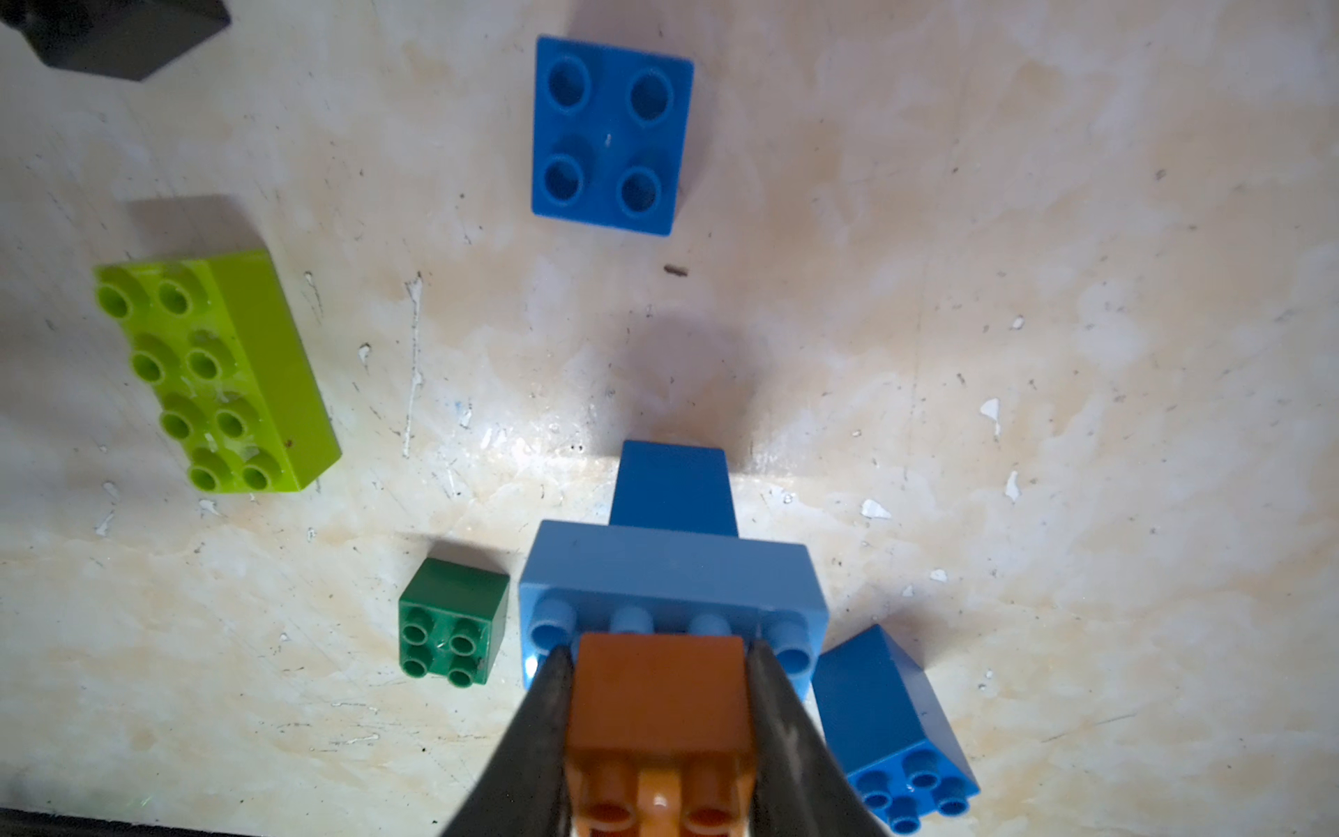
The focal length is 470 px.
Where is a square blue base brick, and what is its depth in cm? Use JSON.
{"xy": [674, 490], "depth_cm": 13.1}
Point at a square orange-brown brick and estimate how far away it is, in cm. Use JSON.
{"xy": [658, 706], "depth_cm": 7.7}
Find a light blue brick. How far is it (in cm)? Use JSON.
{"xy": [667, 573], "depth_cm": 10.2}
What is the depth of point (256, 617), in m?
0.191
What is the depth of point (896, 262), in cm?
12.2
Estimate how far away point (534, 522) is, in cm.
16.3
